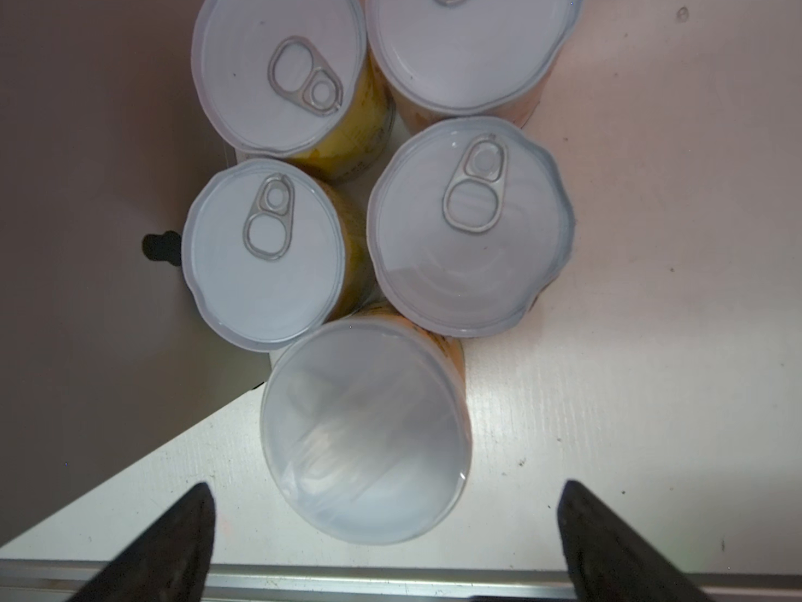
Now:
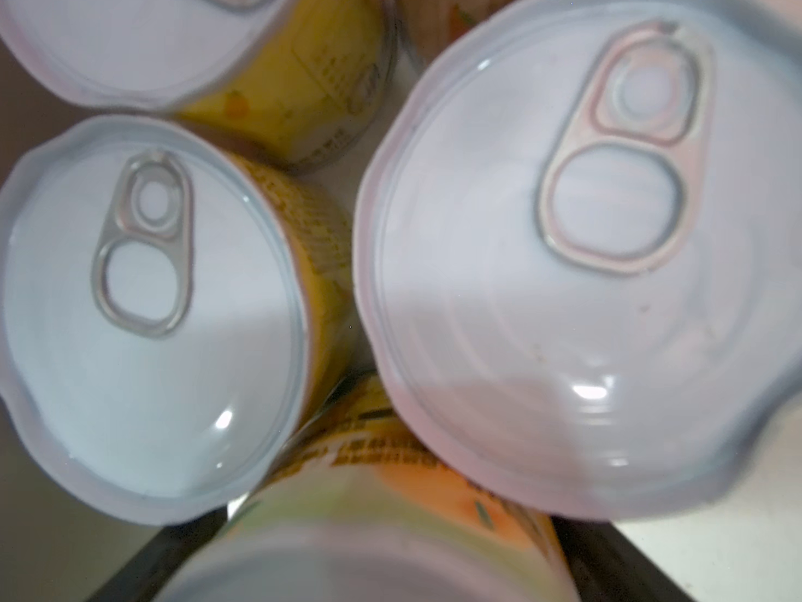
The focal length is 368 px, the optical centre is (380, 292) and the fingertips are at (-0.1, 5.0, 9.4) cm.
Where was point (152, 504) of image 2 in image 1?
[262, 344]
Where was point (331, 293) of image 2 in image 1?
[355, 245]
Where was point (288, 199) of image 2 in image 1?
[335, 199]
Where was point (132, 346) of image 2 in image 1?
[259, 264]
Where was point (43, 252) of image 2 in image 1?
[219, 219]
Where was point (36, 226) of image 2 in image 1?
[217, 206]
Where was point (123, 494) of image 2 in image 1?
[248, 341]
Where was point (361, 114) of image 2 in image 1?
[372, 152]
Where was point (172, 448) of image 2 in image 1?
[274, 314]
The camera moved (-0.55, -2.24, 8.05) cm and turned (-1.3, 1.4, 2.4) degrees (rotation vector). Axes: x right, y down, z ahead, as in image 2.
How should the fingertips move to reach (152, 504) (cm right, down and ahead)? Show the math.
In image 1: (262, 344)
Lens distortion: small
Corrected for the turn = (262, 344) rotated by (1.3, -1.4, -2.4) degrees = (255, 341)
Parallax in y = 341 − 504 = -163 px
Pixels from centre = 341 − 292 = 49 px
Depth = (focal length × move down − pixels from centre × move ahead) ÷ parallax = (368 × (-2.24) − 49 × 8.05) ÷ (-163) = (-824.32 − 394.45) ÷ (-163) = -1218.77 ÷ (-163) = 7.5 cm
Right of the camera ≈ -4.6 cm
Down from the camera ≈ 4.0 cm
From the fingertips = (right, down, depth) − fingertips = (-4.6, 4.0, 7.5) − (-0.1, 5.0, 9.4) = (-4.5, -1.0, -1.9) cm
If I closed now, would that point be between the fingertips? maybe
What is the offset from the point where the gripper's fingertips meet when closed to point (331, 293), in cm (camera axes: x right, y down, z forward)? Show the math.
In image 1: (355, 245)
Lens distortion: small, but non-square pixels can throw off triangulation
Depth ≈ 8.0 cm
Right of the camera = (x − centre x) × depth ÷ focal length = (331 − 380) × 8.0 ÷ 368 = -1.1 cm
Down from the camera = (y − centre y) × depth ÷ focal length = (293 − 292) × 8.0 ÷ 368 = 0.0 cm
From the fingertips = (right, down, depth) − fingertips = (-1.1, 0.0, 8.0) − (-0.1, 5.0, 9.4) = (-1.0, -5.0, -1.4) cm
If I closed now, would that point be between the fingertips? no
